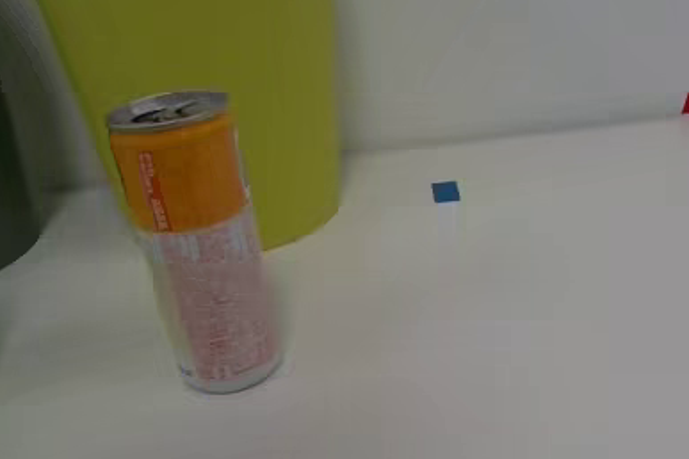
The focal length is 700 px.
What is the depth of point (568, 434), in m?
0.29
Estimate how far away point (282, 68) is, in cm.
42.3
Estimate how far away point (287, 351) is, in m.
0.37
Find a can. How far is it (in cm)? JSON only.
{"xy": [194, 246], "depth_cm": 29.4}
